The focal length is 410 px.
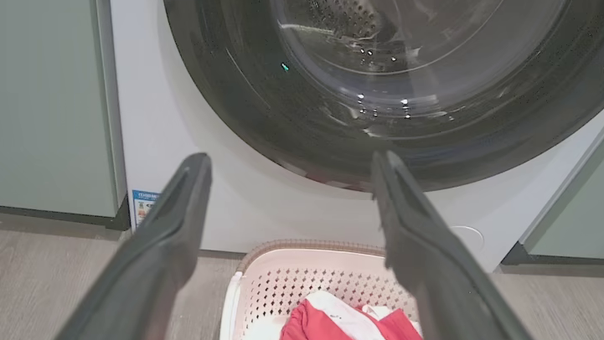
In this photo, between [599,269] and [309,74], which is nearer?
[309,74]

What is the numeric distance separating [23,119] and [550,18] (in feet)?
2.00

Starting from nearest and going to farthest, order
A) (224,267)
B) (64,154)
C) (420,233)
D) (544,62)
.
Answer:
(420,233)
(544,62)
(64,154)
(224,267)

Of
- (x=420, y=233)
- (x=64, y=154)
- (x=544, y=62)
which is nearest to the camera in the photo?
(x=420, y=233)

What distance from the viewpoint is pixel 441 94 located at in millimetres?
500

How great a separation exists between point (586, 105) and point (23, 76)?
2.063 ft

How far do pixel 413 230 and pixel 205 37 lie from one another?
0.36m

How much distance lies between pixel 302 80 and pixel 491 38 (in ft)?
0.72

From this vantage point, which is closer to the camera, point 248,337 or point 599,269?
point 248,337

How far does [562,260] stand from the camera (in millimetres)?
769

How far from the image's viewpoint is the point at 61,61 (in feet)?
1.44

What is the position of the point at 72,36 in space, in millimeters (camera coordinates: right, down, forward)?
(-243, -141, 419)

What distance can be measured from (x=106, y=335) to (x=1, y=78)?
20.24 inches

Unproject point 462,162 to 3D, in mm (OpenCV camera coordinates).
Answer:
(191, -10, 498)

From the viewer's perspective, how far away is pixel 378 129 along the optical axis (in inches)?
19.17

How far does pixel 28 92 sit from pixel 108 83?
0.10m

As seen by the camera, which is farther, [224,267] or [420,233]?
[224,267]

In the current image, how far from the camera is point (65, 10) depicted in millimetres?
399

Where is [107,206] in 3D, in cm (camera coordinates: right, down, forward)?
(-28.2, 5.2, 60.9)

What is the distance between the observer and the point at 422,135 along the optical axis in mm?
488

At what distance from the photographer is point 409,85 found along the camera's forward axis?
1.641 ft

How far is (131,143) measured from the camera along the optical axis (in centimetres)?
52.3

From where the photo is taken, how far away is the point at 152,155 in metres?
0.54
